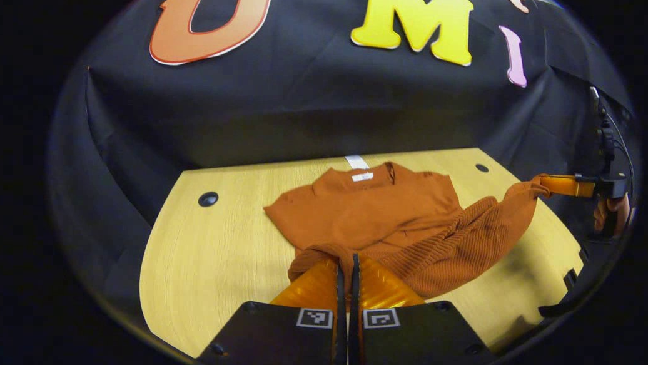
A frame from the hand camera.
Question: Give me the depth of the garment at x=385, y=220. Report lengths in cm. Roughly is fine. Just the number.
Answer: 36

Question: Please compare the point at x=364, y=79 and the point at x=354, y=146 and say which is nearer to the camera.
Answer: point at x=364, y=79

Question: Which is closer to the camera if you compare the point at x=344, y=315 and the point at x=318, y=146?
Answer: point at x=344, y=315

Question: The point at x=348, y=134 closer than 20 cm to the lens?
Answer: no

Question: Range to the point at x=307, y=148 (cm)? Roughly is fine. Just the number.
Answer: 52

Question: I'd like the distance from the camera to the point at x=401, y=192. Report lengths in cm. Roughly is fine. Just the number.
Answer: 43

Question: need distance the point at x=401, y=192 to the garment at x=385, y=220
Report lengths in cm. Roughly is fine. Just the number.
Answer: 10

